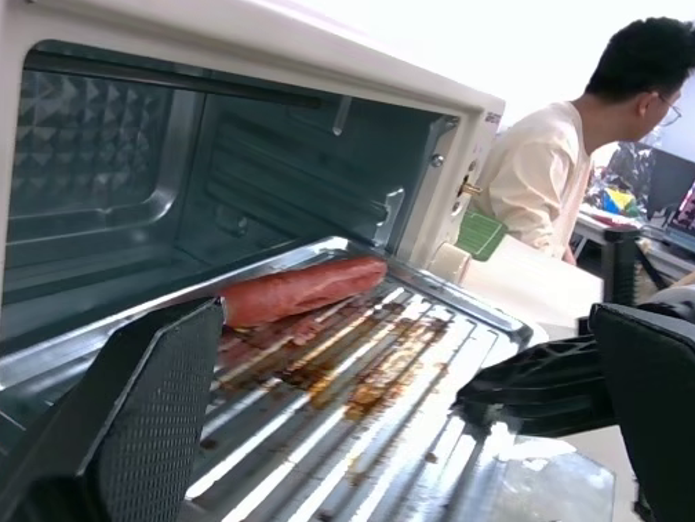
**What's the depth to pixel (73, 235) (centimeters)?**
36.8 cm

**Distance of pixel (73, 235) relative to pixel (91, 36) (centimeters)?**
28.4 cm

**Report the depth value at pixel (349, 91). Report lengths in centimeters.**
21.8 cm

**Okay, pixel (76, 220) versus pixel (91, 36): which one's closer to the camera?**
pixel (91, 36)

